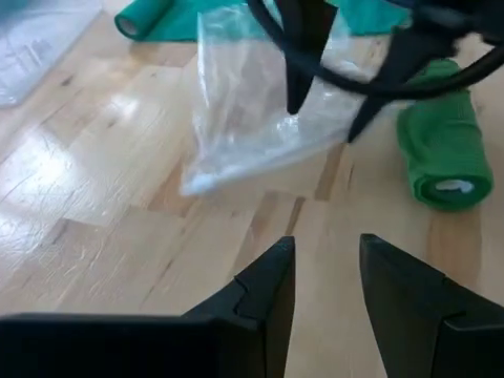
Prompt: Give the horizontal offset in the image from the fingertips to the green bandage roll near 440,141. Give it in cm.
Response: 7.4cm to the right.

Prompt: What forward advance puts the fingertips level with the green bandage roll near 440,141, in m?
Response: 0.095m.

